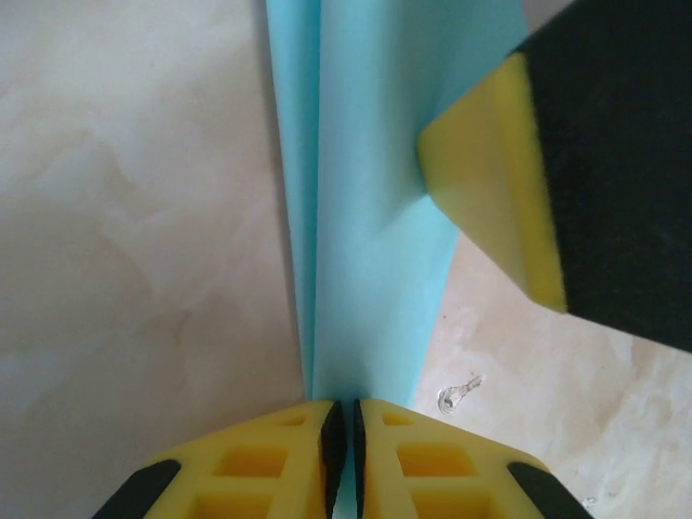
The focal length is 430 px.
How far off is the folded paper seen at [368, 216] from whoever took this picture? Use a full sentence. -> Looking through the camera, the folded paper seen at [368, 216] is about 3.5 inches away.
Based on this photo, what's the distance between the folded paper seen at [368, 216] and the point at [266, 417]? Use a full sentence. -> The folded paper seen at [368, 216] and the point at [266, 417] sit about 1.7 inches from each other.
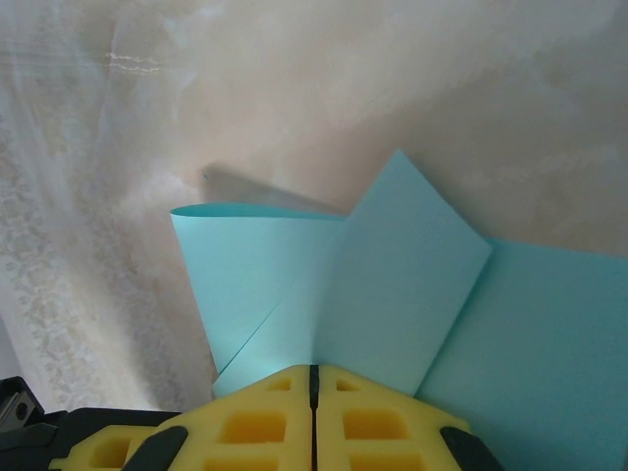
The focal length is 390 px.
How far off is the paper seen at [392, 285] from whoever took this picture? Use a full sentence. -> Looking through the camera, the paper seen at [392, 285] is about 2.8 inches away.
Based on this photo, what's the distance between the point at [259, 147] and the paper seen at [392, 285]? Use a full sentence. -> The point at [259, 147] and the paper seen at [392, 285] sit about 1.7 inches from each other.
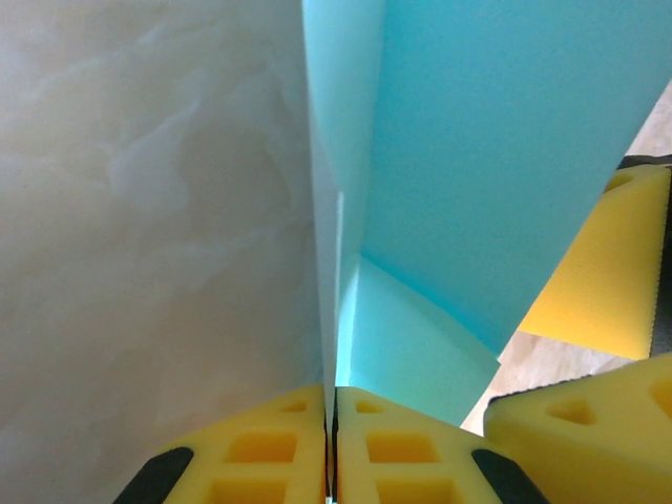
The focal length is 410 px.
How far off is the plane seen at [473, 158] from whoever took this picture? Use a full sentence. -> Looking through the camera, the plane seen at [473, 158] is about 3.8 inches away.
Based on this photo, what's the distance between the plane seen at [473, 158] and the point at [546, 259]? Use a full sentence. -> The plane seen at [473, 158] and the point at [546, 259] sit about 1.3 inches from each other.
